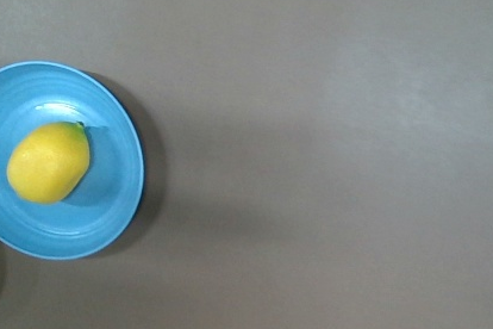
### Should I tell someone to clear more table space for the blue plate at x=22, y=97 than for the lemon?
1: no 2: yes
2

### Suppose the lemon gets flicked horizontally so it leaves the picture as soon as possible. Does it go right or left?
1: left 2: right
1

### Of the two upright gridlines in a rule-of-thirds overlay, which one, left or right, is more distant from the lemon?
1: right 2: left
1

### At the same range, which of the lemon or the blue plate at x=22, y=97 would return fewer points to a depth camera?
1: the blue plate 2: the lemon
2

